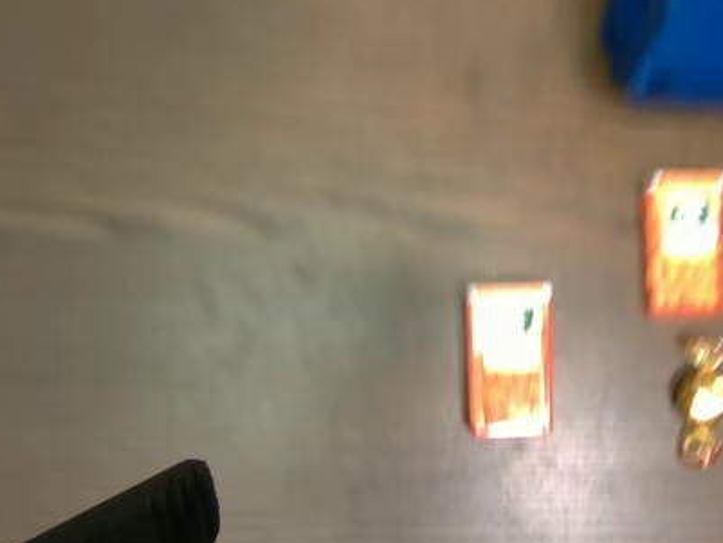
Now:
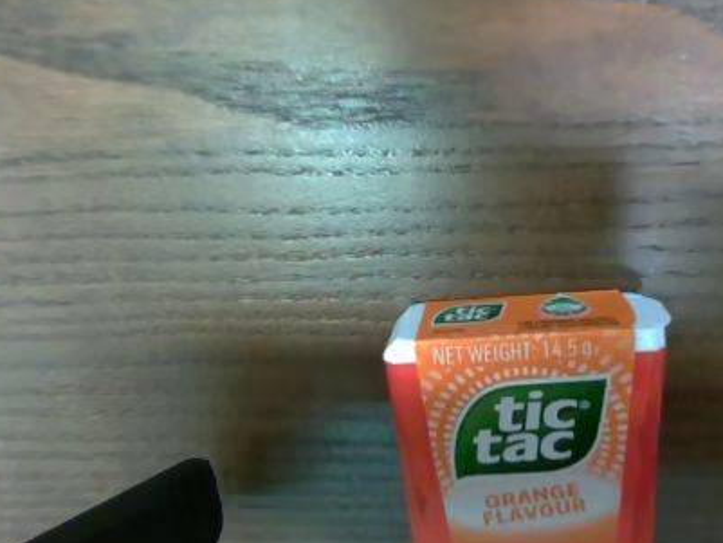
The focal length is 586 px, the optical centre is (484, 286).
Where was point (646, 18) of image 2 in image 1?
[535, 209]
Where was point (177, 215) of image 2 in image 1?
[385, 259]
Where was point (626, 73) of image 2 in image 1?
[530, 223]
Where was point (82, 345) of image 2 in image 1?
[340, 305]
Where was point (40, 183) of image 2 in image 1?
[340, 246]
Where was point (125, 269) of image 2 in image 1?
[363, 277]
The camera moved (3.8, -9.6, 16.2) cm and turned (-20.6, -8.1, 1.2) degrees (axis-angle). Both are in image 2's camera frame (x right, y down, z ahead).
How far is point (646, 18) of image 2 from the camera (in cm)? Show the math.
Same point in image 1: (535, 209)
Lens distortion: small
With the camera's turn undone = (535, 209) rotated by (20.6, 8.1, -1.2) degrees = (629, -34)
Shift in y = -34 - 18 = -52 px
Pixels from centre = -34 - 286 = -320 px
Depth = (focal length · move down - pixels from centre · move ahead) / shift = (586 · (-9.6) - (-320) · 16.2) / (-52) = (-5625.6 - (-5184)) / (-52) = -441.6 / (-52) = 8.5 cm
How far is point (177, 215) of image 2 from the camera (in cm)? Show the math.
Same point in image 1: (385, 259)
Lens distortion: small
With the camera's turn undone = (385, 259) rotated by (20.6, 8.1, -1.2) degrees = (462, 38)
Shift in x = 462 - 177 = 285 px
Pixels from centre = 462 - 484 = -22 px
Depth = (focal length · move right - pixels from centre · move ahead) / shift = (586 · 3.8 - (-22) · 16.2) / 285 = (2226.8 - (-356.4)) / 285 = 2583.2 / 285 = 9.1 cm
